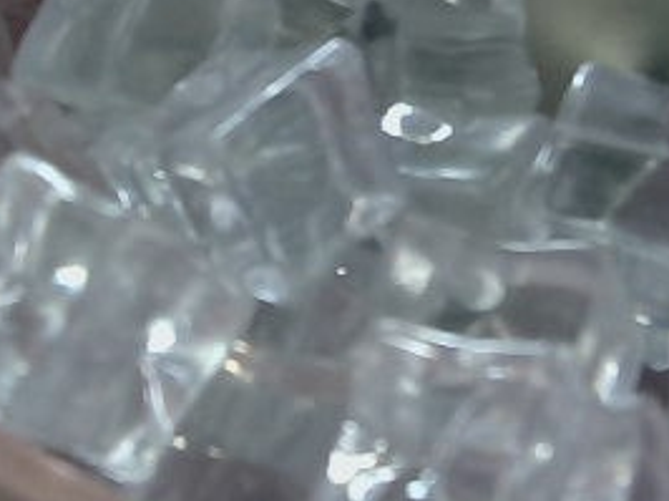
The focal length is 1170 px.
* **pixel (647, 44) depth estimate:** 7 in.
* **pixel (333, 112)–pixel (632, 373) distance:** 2 in.
* **camera range gap pixel (333, 112) over pixel (18, 394):** 1 in.
* **range to pixel (54, 69):** 6 in.
* **measured depth of pixel (627, 396):** 5 in.
* **pixel (627, 396) to pixel (54, 69) straight line:** 3 in.
* **camera-to-pixel (632, 373) distance:** 5 in.
